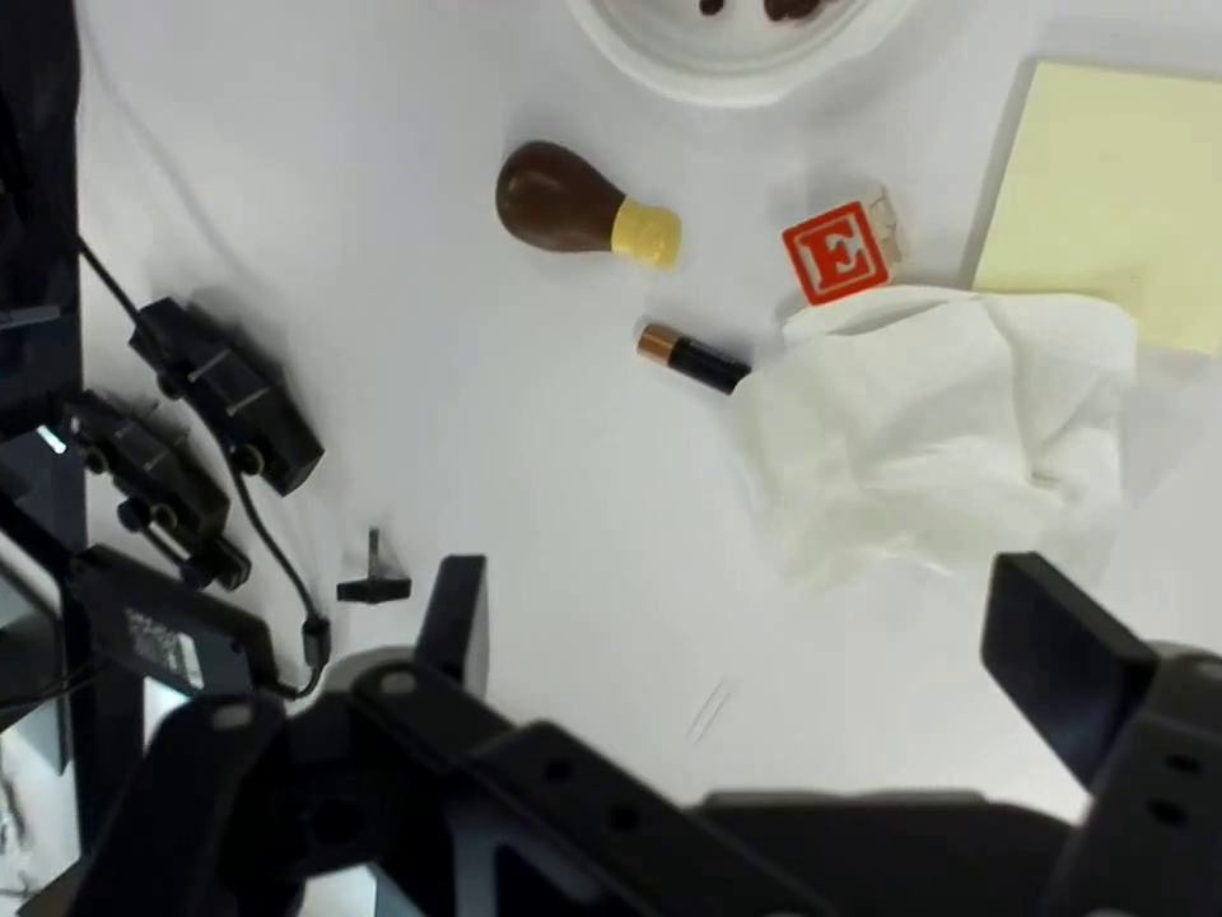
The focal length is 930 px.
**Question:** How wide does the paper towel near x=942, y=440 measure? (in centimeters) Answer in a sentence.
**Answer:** To fit around the paper towel near x=942, y=440, the fingers should spread 14 centimetres.

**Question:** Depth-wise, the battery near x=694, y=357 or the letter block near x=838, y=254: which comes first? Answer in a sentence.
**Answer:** Of the battery near x=694, y=357 and the letter block near x=838, y=254, nearest the camera position is the letter block.

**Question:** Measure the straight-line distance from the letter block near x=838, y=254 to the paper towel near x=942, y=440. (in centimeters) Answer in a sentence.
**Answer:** The actual distance between the letter block near x=838, y=254 and the paper towel near x=942, y=440 is close to 8 centimetres.

